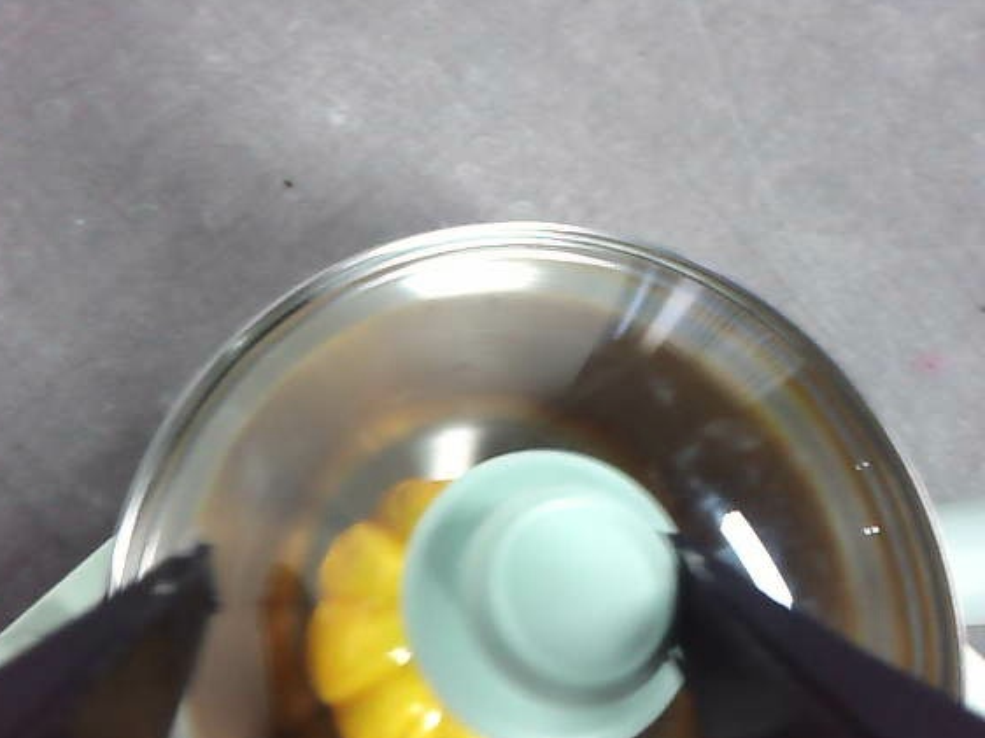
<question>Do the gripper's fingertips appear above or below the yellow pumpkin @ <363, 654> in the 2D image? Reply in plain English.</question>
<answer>The gripper's fingertips appear above the yellow pumpkin @ <363, 654> in the 2D image.</answer>
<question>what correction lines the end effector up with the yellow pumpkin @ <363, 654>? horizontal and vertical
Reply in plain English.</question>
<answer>Adjust 1.7 centimetres to the left and 5.0 centimetres down.</answer>
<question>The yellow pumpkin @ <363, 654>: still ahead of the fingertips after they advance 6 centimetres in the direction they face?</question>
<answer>nope</answer>
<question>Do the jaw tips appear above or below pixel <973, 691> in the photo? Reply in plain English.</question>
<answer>In the photo, the jaw tips are above pixel <973, 691>.</answer>
